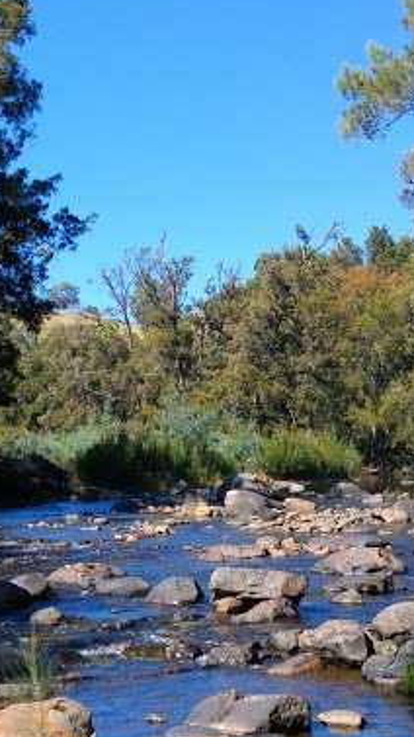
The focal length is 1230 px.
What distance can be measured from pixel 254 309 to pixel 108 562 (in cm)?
3047

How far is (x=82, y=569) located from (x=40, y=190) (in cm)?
1726

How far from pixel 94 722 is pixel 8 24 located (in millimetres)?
27152

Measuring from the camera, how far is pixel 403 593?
51.8 feet

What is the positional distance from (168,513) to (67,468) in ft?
32.2

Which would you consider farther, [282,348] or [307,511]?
[282,348]

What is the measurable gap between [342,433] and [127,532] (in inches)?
1071

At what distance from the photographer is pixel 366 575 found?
55.4 feet

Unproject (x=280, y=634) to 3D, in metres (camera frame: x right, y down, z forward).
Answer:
(0.76, 2.74, 12.47)

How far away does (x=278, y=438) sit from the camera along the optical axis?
1575 inches

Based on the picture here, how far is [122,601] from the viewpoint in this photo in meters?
15.8

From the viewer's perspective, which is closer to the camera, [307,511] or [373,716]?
[373,716]

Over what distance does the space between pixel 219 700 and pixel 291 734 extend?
0.71 metres

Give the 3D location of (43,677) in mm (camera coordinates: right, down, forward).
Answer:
(-1434, 2701, 10549)

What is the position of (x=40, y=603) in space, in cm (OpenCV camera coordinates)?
(-219, 306, 1586)

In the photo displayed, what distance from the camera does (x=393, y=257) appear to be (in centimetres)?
7398

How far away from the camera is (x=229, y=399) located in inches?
1926

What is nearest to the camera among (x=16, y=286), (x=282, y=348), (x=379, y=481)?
(x=16, y=286)

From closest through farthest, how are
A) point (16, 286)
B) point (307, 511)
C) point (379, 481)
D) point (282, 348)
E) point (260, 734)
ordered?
1. point (260, 734)
2. point (307, 511)
3. point (16, 286)
4. point (379, 481)
5. point (282, 348)

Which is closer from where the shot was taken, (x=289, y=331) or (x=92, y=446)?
(x=92, y=446)

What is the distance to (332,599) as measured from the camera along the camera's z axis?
15.4m

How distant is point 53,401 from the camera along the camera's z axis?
58.2 m

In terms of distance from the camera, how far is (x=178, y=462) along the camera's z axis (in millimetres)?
37631
